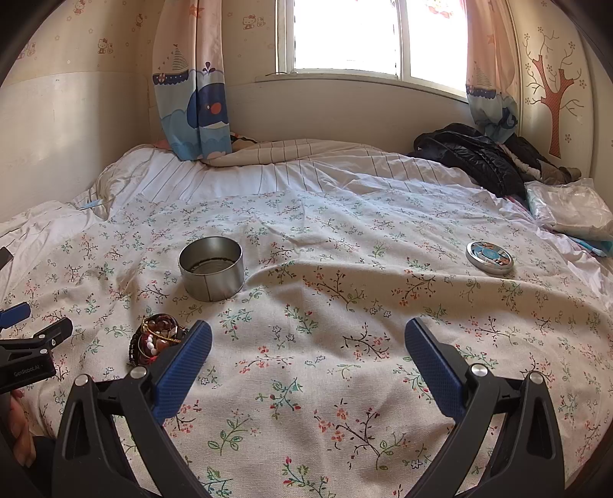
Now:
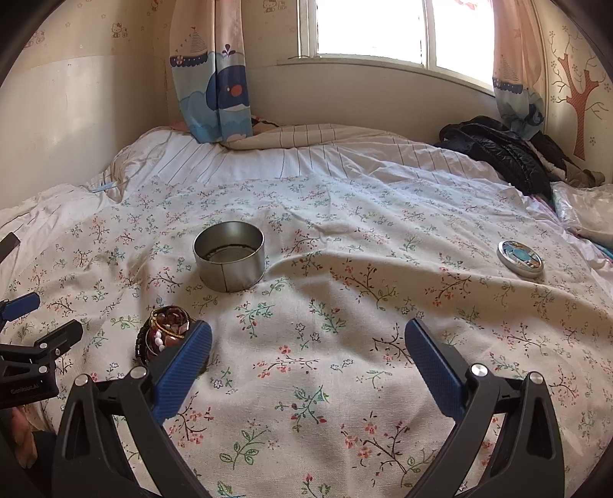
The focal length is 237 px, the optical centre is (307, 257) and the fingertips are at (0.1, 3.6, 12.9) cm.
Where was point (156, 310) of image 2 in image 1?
[147, 318]
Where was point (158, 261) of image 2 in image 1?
[146, 275]
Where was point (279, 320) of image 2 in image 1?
[258, 324]
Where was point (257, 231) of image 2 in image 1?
[236, 245]
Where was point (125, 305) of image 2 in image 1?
[117, 315]
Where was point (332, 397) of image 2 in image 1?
[305, 387]
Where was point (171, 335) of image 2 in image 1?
[162, 339]
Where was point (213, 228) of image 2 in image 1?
[196, 243]
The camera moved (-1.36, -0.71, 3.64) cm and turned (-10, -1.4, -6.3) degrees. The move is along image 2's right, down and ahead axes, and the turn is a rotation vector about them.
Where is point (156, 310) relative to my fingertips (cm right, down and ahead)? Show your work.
Match in image 1: (147, 318)
Lens distortion: too large to triangulate
Depth ≈ 18.9 cm
Right of the camera ≈ -14.6 cm
Down from the camera ≈ 5.2 cm
From the fingertips = (right, down, depth) - fingertips = (-14.6, 5.2, 18.9) - (0.1, 3.6, 12.9) = (-14.7, 1.6, 6.0) cm
Would the fingertips close on that exact spot? no
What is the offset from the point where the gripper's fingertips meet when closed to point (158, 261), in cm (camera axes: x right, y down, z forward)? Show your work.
Match in image 1: (146, 275)
Lens distortion: too large to triangulate
Depth ≈ 26.6 cm
Right of the camera ≈ -19.7 cm
Down from the camera ≈ 0.5 cm
From the fingertips = (right, down, depth) - fingertips = (-19.7, 0.5, 26.6) - (0.1, 3.6, 12.9) = (-19.8, -3.1, 13.7) cm
Would the fingertips close on that exact spot? no
